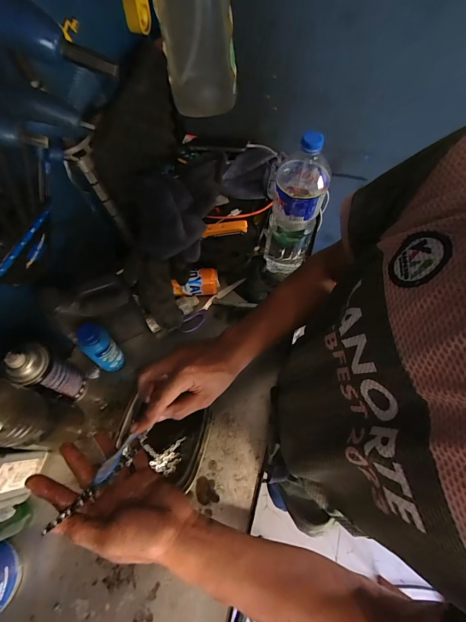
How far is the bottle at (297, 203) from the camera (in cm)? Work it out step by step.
Opposite edges: (311, 131), (287, 275)
Real size ≈ 27.6 cm
Size in pixels = √((311 - 287)² + (275 - 131)²) = 146 px
Focal length ≈ 290 px
Depth = focal length × real size / size in pixels = 290 × 27.6 / 146 = 54.8 cm
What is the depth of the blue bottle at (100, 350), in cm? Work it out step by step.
Opposite edges: (79, 326), (121, 368)
Real size ≈ 10.8 cm
Size in pixels = √((121 - 79)² + (368 - 326)²) = 59 px
Depth = focal length × real size / size in pixels = 290 × 10.8 / 59 = 53.1 cm
